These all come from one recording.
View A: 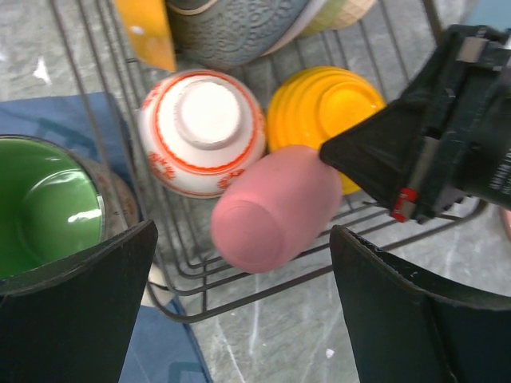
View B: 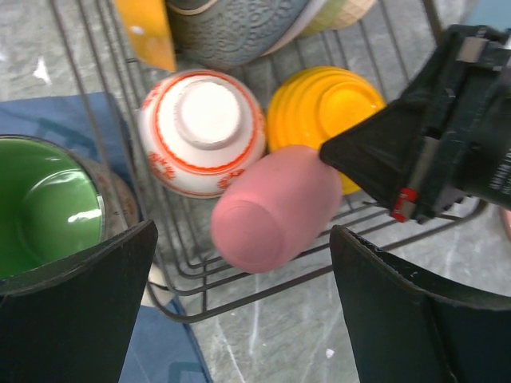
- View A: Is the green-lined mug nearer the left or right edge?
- Left
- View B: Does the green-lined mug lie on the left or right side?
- Left
